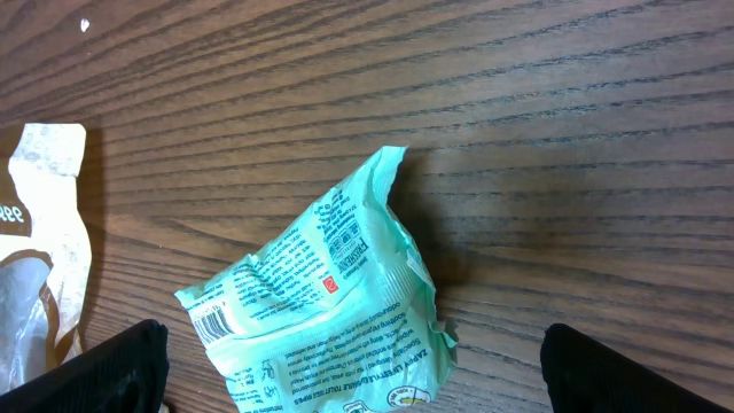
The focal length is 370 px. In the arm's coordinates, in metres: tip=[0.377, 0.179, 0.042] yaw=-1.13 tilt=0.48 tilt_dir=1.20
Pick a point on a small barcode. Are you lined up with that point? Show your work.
Small barcode: pixel (212, 327)
Going straight down, the gripper lands at: (379, 321)
Gap right in the image ≈ -0.069 m
Gap up in the image ≈ -0.016 m
Image right, in the arm's axes = (cos(yaw), sin(yaw)) = (cos(-1.13), sin(-1.13)) = (0.427, -0.904)
Image up, in the arm's axes = (-sin(yaw), cos(yaw)) = (0.904, 0.427)
Move = gap right × image right + gap up × image up = -0.069 × (0.427, -0.904) + (-0.016) × (0.904, 0.427) = (-0.044, 0.056) m
Goal = tip + move = (0.377, 0.179) + (-0.044, 0.056) = (0.333, 0.235) m
Distance to move = √((-0.044)² + 0.056²) = 0.071 m
Lined up (within 0.02 m)? 0.071 ≥ 0.02, so no
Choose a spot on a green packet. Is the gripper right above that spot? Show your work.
Green packet: pixel (325, 339)
Going straight down, the gripper lands at: (379, 321)
Gap right in the image ≈ -0.020 m
Gap up in the image ≈ -0.010 m
Image right, in the arm's axes = (cos(yaw), sin(yaw)) = (cos(-1.13), sin(-1.13)) = (0.427, -0.904)
Image up, in the arm's axes = (-sin(yaw), cos(yaw)) = (0.904, 0.427)
Move = gap right × image right + gap up × image up = -0.020 × (0.427, -0.904) + (-0.010) × (0.904, 0.427) = (-0.018, 0.014) m
Goal = tip + move = (0.377, 0.179) + (-0.018, 0.014) = (0.359, 0.193) m
Distance to move = √((-0.018)² + 0.014²) = 0.023 m
Lined up (within 0.02 m)? 0.023 ≥ 0.02, so no
